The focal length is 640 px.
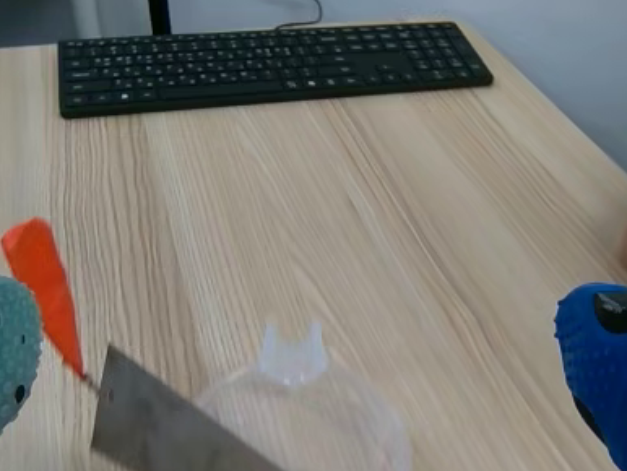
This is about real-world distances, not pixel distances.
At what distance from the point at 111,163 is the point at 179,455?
346 millimetres

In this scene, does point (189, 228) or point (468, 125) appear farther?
point (468, 125)

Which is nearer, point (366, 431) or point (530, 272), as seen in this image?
point (366, 431)

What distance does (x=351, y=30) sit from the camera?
699 millimetres

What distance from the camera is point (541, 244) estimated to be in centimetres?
48.3

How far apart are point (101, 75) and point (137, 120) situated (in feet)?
0.208

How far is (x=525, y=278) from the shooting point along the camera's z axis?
1.492 feet

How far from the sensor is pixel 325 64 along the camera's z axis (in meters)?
0.646

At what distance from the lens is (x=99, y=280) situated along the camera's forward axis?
0.434 metres

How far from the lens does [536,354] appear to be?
1.318 feet

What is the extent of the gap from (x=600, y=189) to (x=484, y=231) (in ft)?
0.428

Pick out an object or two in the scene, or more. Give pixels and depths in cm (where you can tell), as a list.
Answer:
- keyboard (275, 65): 63.8 cm
- clear cup (341, 453)

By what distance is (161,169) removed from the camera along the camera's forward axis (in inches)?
20.74

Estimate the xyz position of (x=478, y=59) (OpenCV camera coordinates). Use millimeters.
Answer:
(174, -185, 676)

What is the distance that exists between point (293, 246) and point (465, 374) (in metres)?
0.156

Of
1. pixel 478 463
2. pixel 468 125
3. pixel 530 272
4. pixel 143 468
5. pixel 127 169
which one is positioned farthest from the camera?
pixel 468 125

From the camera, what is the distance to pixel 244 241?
46.9cm

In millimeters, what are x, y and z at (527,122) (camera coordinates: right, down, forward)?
(207, -109, 615)
